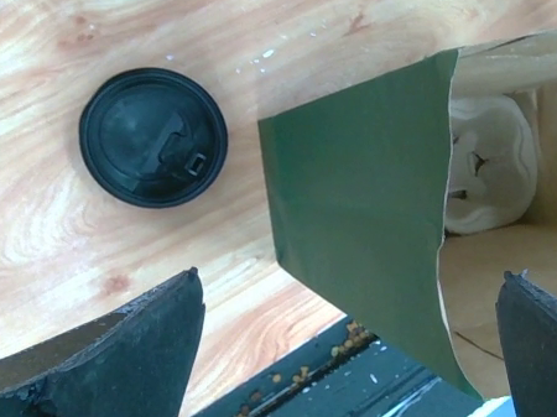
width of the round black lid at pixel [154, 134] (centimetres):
9.0
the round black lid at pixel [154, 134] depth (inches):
14.1
